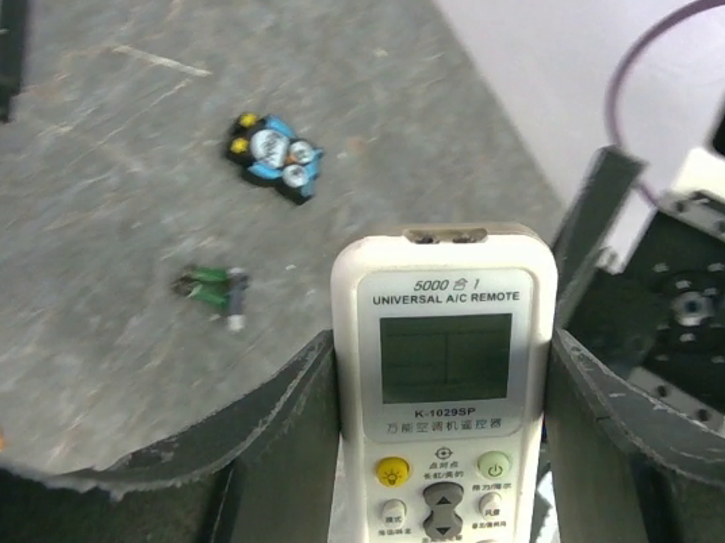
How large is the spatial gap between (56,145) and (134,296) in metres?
0.10

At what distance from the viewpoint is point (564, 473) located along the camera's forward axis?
0.333 feet

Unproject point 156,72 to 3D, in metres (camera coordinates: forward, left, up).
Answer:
(0.433, 0.142, 0.140)

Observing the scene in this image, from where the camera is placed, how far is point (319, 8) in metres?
0.55

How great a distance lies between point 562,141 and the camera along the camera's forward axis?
71.8cm

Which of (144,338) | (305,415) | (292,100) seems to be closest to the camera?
(305,415)

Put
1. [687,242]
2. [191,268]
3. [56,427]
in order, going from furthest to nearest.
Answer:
[191,268] → [56,427] → [687,242]

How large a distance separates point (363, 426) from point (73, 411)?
263 millimetres

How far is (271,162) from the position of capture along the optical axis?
1.462 ft

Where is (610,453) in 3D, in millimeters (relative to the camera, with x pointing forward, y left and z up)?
(74, -33, -24)

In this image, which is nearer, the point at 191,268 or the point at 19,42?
the point at 19,42

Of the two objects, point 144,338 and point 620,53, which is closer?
point 144,338

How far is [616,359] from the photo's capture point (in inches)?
9.95

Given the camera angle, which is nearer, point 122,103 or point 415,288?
point 415,288

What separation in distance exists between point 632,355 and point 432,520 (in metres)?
0.15

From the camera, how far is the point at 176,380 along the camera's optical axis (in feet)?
1.25

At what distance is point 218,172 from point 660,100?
49.5 centimetres

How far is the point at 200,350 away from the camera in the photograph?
0.39m

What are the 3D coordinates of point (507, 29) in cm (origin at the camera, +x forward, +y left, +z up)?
(68.5, -17.6, 29.4)

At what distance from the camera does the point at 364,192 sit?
0.52 m

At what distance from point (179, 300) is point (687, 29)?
0.56 meters

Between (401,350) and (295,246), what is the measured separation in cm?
34.1

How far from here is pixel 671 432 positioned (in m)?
0.08
